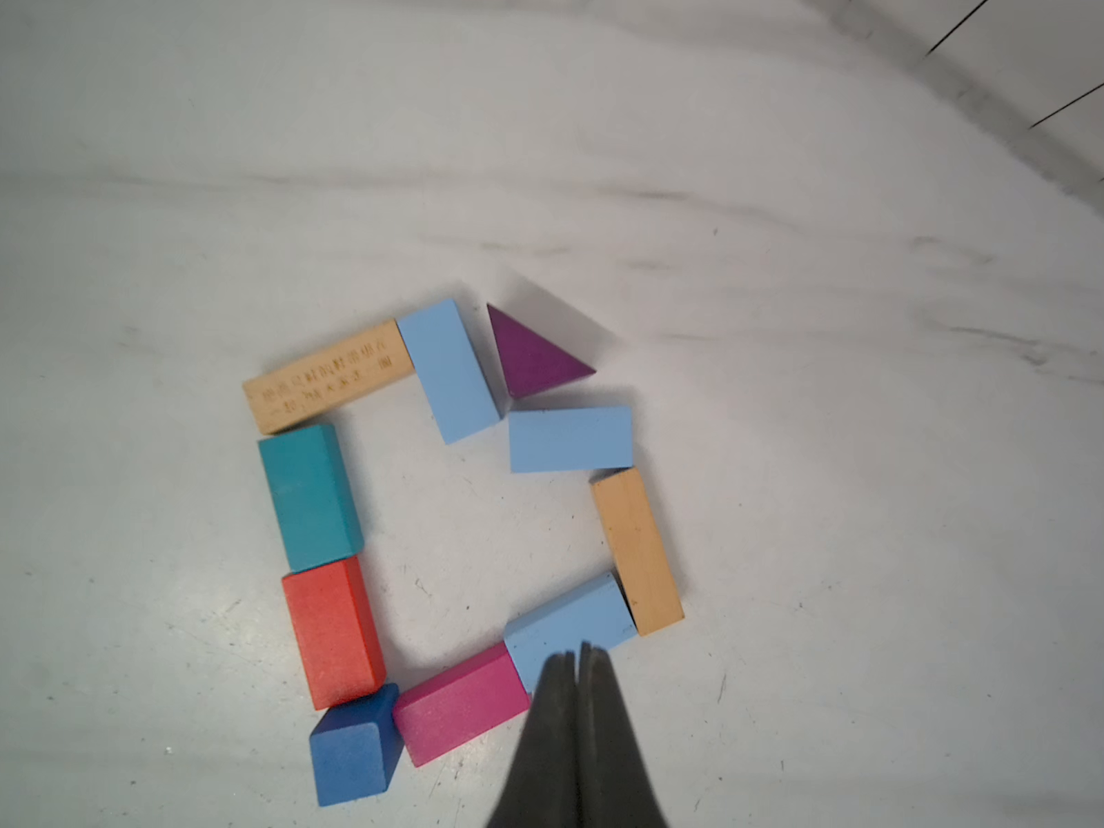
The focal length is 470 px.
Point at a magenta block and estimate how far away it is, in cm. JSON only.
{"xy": [457, 705], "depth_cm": 21.5}
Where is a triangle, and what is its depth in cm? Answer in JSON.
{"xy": [533, 353], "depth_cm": 20.6}
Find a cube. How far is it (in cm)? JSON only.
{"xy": [354, 750], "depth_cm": 19.4}
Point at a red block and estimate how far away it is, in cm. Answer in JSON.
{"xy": [333, 629], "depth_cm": 21.0}
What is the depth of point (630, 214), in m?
0.244
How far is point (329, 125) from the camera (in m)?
0.230
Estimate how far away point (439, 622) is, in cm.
23.0
